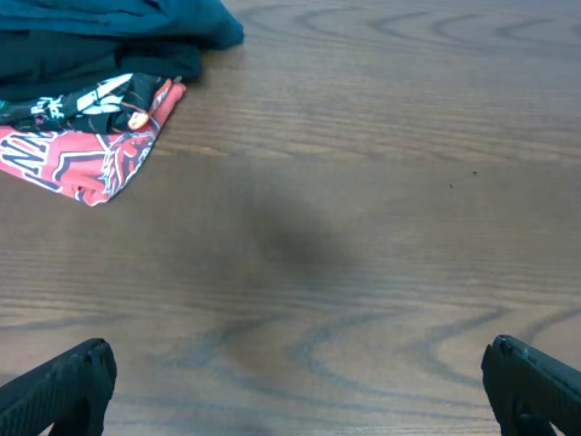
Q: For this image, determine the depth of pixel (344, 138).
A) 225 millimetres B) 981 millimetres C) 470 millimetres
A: C) 470 millimetres
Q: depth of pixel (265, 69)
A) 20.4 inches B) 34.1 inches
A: A) 20.4 inches
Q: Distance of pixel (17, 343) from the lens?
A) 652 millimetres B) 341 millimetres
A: B) 341 millimetres
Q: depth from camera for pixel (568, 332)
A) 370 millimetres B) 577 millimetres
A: A) 370 millimetres
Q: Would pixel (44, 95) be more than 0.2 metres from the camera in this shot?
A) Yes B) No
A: A) Yes
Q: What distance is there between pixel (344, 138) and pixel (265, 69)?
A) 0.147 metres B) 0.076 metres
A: A) 0.147 metres
